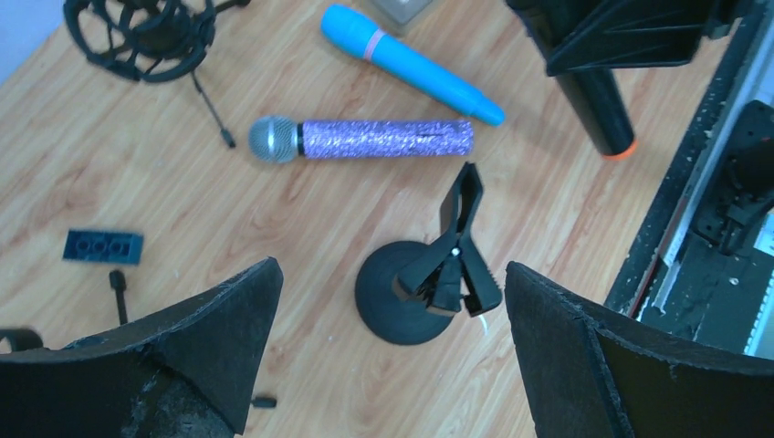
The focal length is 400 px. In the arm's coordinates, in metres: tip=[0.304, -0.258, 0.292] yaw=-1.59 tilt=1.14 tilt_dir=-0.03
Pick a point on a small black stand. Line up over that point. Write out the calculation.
Small black stand: pixel (410, 296)
Where the gripper would land: (388, 281)
Offset right in the image ≈ 0.011 m
Offset up in the image ≈ -0.008 m
Image right, in the arm's axes = (cos(yaw), sin(yaw)) = (cos(-1.59), sin(-1.59)) = (-0.019, -1.000)
Image up, in the arm's axes = (-sin(yaw), cos(yaw)) = (1.000, -0.019)
Move = offset right × image right + offset up × image up = 0.011 × (-0.019, -1.000) + (-0.008) × (1.000, -0.019) = (-0.008, -0.011) m
Goal = tip + move = (0.304, -0.258) + (-0.008, -0.011) = (0.296, -0.269) m
Distance to move = √((-0.008)² + (-0.011)²) = 0.014 m
Lined up before moving (within 0.02 m)? 0.014 < 0.02, so yes
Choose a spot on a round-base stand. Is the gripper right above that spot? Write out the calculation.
Round-base stand: pixel (399, 319)
Where the gripper would land: (388, 281)
Offset right in the image ≈ 0.015 m
Offset up in the image ≈ -0.016 m
Image right, in the arm's axes = (cos(yaw), sin(yaw)) = (cos(-1.59), sin(-1.59)) = (-0.019, -1.000)
Image up, in the arm's axes = (-sin(yaw), cos(yaw)) = (1.000, -0.019)
Move = offset right × image right + offset up × image up = 0.015 × (-0.019, -1.000) + (-0.016) × (1.000, -0.019) = (-0.016, -0.015) m
Goal = tip + move = (0.304, -0.258) + (-0.016, -0.015) = (0.288, -0.273) m
Distance to move = √((-0.016)² + (-0.015)²) = 0.022 m
Lined up (within 0.02 m)? 0.022 ≥ 0.02, so no
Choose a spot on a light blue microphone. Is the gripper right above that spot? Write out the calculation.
Light blue microphone: pixel (353, 32)
Where the gripper would land: (388, 281)
Offset right in the image ≈ -0.039 m
Offset up in the image ≈ 0.295 m
Image right, in the arm's axes = (cos(yaw), sin(yaw)) = (cos(-1.59), sin(-1.59)) = (-0.019, -1.000)
Image up, in the arm's axes = (-sin(yaw), cos(yaw)) = (1.000, -0.019)
Move = offset right × image right + offset up × image up = -0.039 × (-0.019, -1.000) + 0.295 × (1.000, -0.019) = (0.296, 0.033) m
Goal = tip + move = (0.304, -0.258) + (0.296, 0.033) = (0.600, -0.225) m
Distance to move = √(0.296² + 0.033²) = 0.298 m
Lined up (within 0.02 m)? 0.298 ≥ 0.02, so no
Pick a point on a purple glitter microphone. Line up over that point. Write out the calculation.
Purple glitter microphone: pixel (283, 139)
Where the gripper would land: (388, 281)
Offset right in the image ≈ -0.106 m
Offset up in the image ≈ 0.162 m
Image right, in the arm's axes = (cos(yaw), sin(yaw)) = (cos(-1.59), sin(-1.59)) = (-0.019, -1.000)
Image up, in the arm's axes = (-sin(yaw), cos(yaw)) = (1.000, -0.019)
Move = offset right × image right + offset up × image up = -0.106 × (-0.019, -1.000) + 0.162 × (1.000, -0.019) = (0.164, 0.103) m
Goal = tip + move = (0.304, -0.258) + (0.164, 0.103) = (0.468, -0.155) m
Distance to move = √(0.164² + 0.103²) = 0.194 m
Lined up before moving (within 0.02 m)? 0.194 ≥ 0.02, so no
